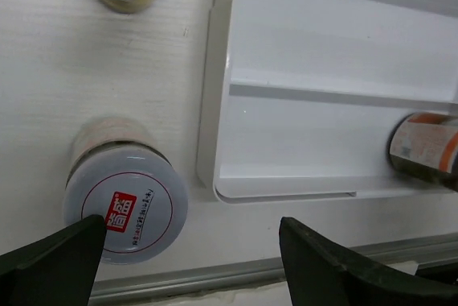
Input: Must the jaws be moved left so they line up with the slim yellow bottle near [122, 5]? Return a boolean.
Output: true
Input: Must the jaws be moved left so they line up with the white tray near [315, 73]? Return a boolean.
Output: false
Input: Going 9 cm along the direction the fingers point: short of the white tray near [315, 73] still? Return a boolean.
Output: true
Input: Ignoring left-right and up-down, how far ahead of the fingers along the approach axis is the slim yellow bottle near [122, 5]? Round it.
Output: about 0.12 m
